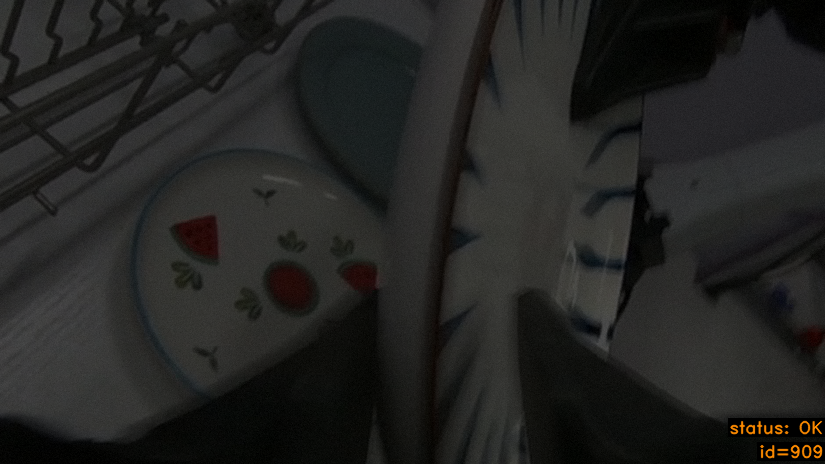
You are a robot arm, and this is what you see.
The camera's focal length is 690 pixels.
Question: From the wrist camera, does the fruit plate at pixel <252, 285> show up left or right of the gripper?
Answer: left

